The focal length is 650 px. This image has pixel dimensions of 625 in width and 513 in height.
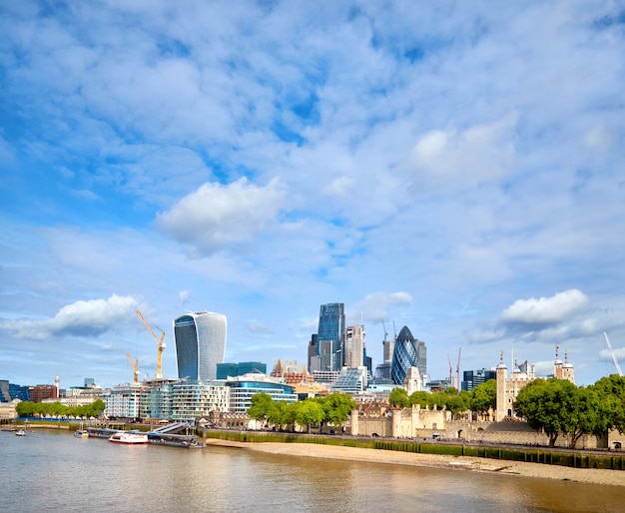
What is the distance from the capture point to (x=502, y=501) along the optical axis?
218 ft

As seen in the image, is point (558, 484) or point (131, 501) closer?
point (131, 501)

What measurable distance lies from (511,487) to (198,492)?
35648 mm

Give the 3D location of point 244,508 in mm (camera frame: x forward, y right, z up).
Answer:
(61562, -6456, -23798)

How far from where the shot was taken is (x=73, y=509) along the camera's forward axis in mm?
60281

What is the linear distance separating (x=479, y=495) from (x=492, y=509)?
7360 millimetres

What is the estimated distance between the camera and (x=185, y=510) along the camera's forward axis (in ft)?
198

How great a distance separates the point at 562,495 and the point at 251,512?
111 ft

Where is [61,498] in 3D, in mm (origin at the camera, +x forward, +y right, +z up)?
(66000, -25413, -24503)

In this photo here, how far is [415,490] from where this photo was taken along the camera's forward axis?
239ft

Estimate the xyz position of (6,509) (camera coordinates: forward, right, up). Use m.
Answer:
(60.34, -28.32, -23.42)

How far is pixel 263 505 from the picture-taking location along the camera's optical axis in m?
63.5

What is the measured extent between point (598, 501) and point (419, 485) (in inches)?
767

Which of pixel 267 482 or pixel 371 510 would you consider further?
pixel 267 482

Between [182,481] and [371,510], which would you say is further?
[182,481]

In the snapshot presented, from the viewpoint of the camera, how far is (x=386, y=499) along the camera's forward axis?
220 ft

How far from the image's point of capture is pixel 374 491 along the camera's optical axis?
2840 inches

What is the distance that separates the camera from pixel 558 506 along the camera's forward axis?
64.1m

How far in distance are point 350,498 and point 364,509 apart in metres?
6.13

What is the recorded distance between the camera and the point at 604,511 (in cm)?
6150

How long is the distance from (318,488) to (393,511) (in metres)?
15.2
